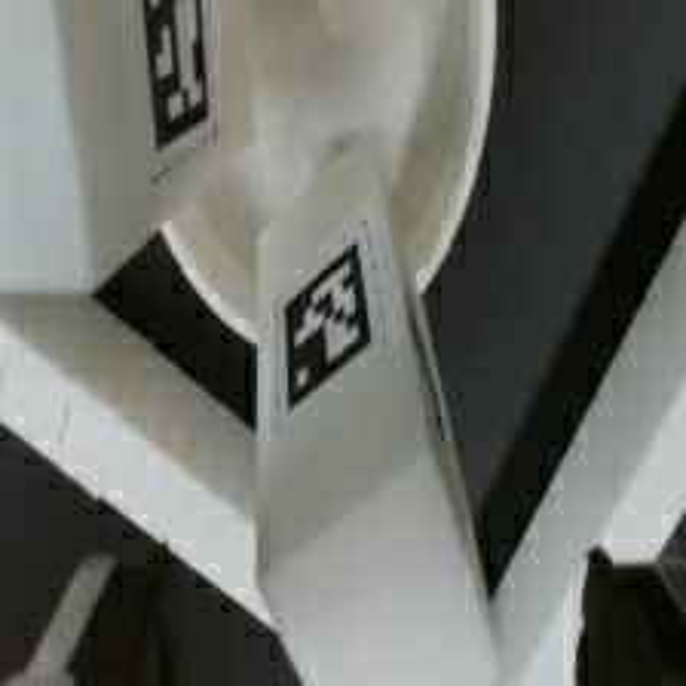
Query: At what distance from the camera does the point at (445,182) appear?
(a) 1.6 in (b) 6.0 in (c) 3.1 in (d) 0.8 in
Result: b
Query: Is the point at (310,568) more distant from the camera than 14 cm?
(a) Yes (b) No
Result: b
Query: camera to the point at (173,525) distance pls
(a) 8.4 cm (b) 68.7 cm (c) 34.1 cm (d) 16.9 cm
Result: d
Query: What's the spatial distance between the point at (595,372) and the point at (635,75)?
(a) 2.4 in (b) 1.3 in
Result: a
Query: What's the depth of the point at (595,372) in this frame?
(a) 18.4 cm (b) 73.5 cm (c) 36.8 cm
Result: a
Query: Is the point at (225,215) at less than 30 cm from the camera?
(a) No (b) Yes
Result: b
